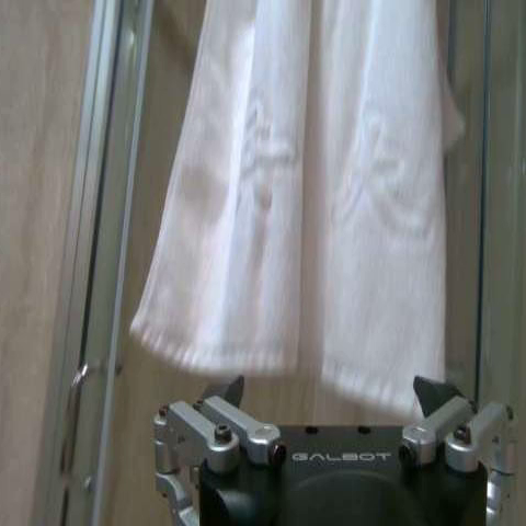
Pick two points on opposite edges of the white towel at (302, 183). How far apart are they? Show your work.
Physical size ~ 26.9 cm
Opposite edges: (175, 154), (445, 216)
Size in the image = sqrt((445 - 175)**2 + (216 - 154)**2) = 277 px
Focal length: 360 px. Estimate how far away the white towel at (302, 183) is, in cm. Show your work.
Distance = focal length * physical size / size in the image = 360 * 26.9 / 277 = 35.0 cm
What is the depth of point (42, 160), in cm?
85.8
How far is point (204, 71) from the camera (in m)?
0.39
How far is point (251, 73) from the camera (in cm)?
36.9
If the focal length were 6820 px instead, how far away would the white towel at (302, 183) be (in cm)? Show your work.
Distance = focal length * physical size / size in the image = 6820 * 26.9 / 277 = 662.3 cm
